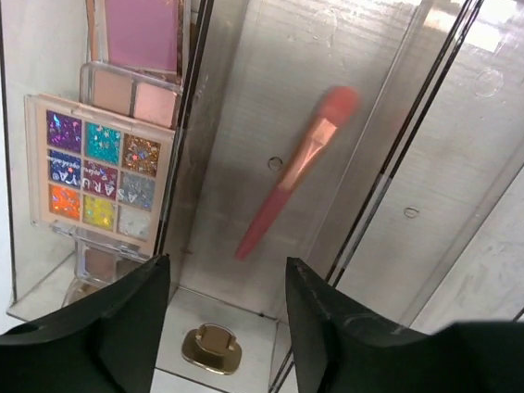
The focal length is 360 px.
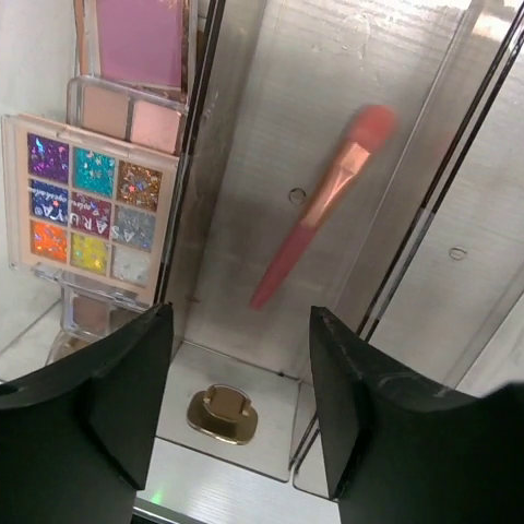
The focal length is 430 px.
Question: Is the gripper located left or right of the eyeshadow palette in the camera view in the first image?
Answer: right

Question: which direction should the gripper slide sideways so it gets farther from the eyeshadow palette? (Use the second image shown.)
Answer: right

